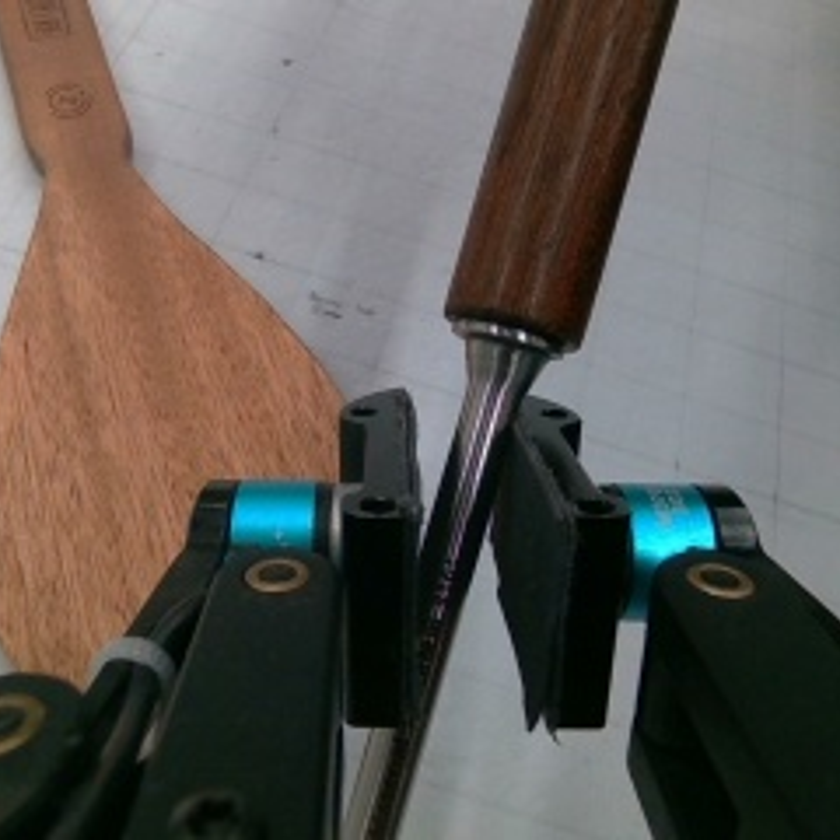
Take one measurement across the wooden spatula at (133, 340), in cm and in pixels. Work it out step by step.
Physical size ≈ 6.2 cm
Opposite edges: (2, 337), (303, 346)
Size in the image = √((303 − 2)² + (346 − 337)²) = 301 px
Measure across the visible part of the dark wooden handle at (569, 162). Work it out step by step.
Physical size ≈ 1.5 cm
Opposite edges: (496, 141), (624, 178)
Size in the image = √((624 − 496)² + (178 − 141)²) = 133 px
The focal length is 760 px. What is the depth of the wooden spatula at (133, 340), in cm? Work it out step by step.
Depth = focal length × physical size ÷ size in the image = 760 × 6.2 ÷ 301 = 15.7 cm
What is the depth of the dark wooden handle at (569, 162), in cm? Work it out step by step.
Depth = focal length × physical size ÷ size in the image = 760 × 1.5 ÷ 133 = 8.6 cm
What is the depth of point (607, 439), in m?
0.173
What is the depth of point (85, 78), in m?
0.190
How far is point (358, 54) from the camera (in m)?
0.220
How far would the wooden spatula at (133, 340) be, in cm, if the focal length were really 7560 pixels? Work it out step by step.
Depth = focal length × physical size ÷ size in the image = 7560 × 6.2 ÷ 301 = 155.7 cm
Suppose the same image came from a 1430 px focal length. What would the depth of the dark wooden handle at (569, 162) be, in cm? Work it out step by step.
Depth = focal length × physical size ÷ size in the image = 1430 × 1.5 ÷ 133 = 16.1 cm
